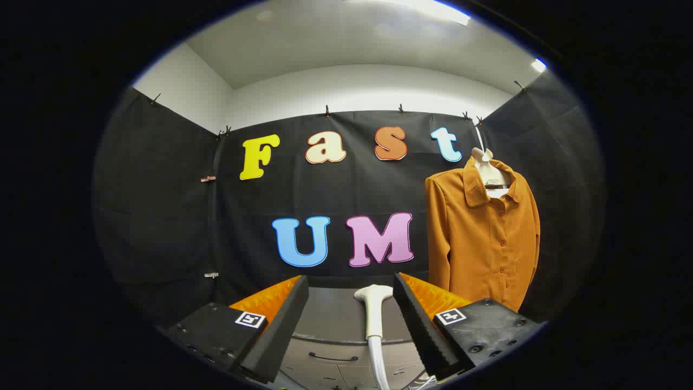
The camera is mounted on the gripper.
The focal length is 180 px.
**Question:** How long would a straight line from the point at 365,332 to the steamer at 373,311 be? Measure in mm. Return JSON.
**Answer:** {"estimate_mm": 68}

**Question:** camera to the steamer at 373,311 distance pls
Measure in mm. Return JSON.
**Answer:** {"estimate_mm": 336}

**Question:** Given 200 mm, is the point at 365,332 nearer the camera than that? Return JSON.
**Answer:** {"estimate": false}

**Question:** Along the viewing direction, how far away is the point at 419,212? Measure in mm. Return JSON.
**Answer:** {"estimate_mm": 908}

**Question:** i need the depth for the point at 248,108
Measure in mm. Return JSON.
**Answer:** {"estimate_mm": 1090}

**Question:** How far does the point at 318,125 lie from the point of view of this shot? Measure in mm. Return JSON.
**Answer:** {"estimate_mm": 1009}

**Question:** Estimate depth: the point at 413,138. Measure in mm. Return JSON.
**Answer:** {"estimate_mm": 985}

